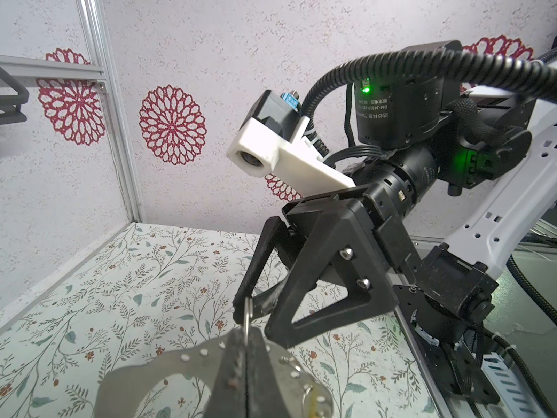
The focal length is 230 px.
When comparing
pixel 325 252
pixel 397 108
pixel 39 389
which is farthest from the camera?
pixel 39 389

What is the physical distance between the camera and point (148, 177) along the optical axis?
2.335 feet

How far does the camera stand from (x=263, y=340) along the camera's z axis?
8.4cm

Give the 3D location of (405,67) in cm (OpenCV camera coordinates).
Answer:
(5.8, -6.2, 12.0)

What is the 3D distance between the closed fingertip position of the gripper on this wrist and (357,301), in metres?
0.082

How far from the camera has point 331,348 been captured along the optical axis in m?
0.410

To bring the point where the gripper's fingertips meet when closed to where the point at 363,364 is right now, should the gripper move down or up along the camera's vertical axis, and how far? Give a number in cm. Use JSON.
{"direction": "down", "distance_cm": 17.8}

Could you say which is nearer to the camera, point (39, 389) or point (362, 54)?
point (39, 389)

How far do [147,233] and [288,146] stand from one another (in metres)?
0.648

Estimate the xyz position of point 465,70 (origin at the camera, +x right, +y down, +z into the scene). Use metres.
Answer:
(0.076, -0.054, 0.109)

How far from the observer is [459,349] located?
1.386 ft

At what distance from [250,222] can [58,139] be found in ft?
1.770

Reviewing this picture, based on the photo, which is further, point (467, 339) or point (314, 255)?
point (467, 339)

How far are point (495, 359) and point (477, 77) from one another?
0.494 m

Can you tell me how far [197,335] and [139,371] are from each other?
33.8cm

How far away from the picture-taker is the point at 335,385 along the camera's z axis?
362 millimetres

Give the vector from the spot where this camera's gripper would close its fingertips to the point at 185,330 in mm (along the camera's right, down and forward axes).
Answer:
(-155, 155, 309)

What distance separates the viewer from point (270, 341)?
0.429 feet

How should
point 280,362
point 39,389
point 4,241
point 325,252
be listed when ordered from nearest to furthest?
1. point 280,362
2. point 325,252
3. point 39,389
4. point 4,241

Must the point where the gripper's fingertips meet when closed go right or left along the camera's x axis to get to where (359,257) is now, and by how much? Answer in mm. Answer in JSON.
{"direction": "right", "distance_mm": 59}

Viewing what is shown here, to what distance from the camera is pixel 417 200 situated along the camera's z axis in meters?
0.213

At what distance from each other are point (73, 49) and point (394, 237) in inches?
30.20

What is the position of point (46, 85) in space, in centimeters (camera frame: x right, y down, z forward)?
(-51.2, -25.6, 44.3)

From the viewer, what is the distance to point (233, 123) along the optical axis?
63.3 cm

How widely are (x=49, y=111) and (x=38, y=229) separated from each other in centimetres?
25.1

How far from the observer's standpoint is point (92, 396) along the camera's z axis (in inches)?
11.70

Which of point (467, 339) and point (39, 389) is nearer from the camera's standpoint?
point (39, 389)
